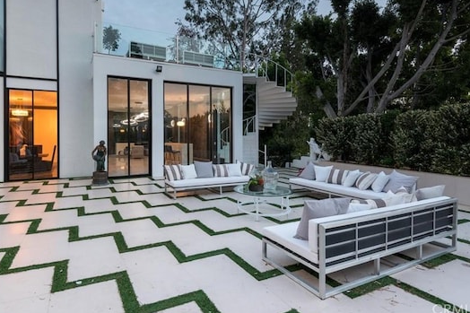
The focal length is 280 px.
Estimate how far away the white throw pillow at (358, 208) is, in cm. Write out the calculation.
Opposite edges: (347, 209), (371, 206)
True span ≈ 25.7 cm
Apparent span = √((371 - 347)² + (209 - 206)²) = 24 px
Depth = focal length × true span / apparent span = 280 × 25.7 / 24 = 299.8 cm
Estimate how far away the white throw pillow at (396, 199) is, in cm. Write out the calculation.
Opposite edges: (382, 199), (414, 195)
True span ≈ 36.8 cm
Apparent span = √((414 - 382)² + (199 - 195)²) = 32 px
Depth = focal length × true span / apparent span = 280 × 36.8 / 32 = 322.0 cm
